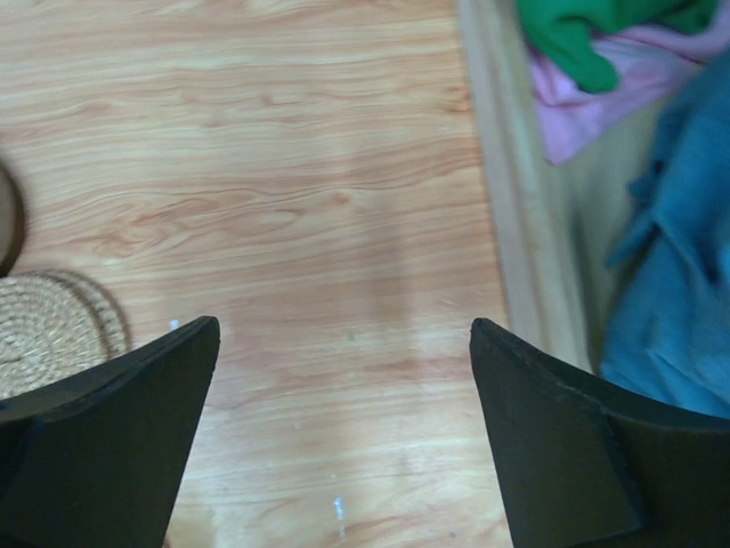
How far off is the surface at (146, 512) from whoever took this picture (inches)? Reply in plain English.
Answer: Looking through the camera, the surface at (146, 512) is about 4.0 in away.
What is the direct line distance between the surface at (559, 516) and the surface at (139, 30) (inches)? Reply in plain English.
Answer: The 3D distance between the surface at (559, 516) and the surface at (139, 30) comes to 13.9 in.
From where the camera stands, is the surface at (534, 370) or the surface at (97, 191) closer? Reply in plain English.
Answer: In this photo, of the surface at (534, 370) and the surface at (97, 191), the one closer to the camera is the surface at (534, 370).
